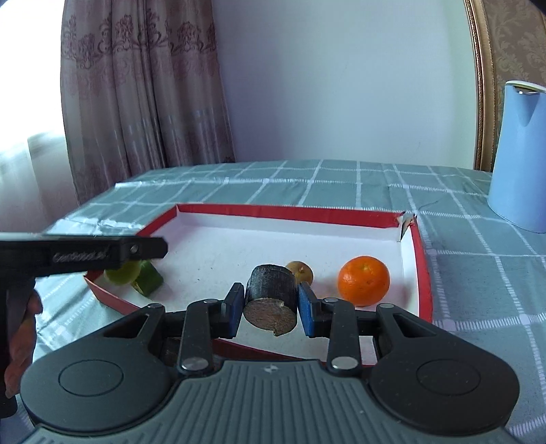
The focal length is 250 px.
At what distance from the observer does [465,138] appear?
72.9cm

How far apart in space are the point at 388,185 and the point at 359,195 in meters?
0.077

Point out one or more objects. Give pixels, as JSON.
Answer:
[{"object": "small brown fruit", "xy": [300, 269]}]

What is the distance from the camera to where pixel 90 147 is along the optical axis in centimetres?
79.0

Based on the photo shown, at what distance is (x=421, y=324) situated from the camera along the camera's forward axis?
0.230 ft

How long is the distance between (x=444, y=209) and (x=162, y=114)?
1.103 metres

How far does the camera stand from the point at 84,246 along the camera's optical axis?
107 millimetres

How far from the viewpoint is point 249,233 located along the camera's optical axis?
0.327m

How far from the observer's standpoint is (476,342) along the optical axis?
138mm

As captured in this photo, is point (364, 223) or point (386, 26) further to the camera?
point (386, 26)

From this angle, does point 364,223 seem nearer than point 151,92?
Yes

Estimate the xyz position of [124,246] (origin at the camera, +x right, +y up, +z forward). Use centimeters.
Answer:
(-8.9, -1.1, 13.7)

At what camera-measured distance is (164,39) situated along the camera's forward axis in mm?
824

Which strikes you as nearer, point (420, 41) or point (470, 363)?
point (470, 363)

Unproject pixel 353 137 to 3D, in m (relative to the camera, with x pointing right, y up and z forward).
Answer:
(0.357, 0.395, 1.020)

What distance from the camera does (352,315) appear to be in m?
0.082

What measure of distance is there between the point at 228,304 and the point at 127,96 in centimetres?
104.0

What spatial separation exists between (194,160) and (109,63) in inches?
26.74
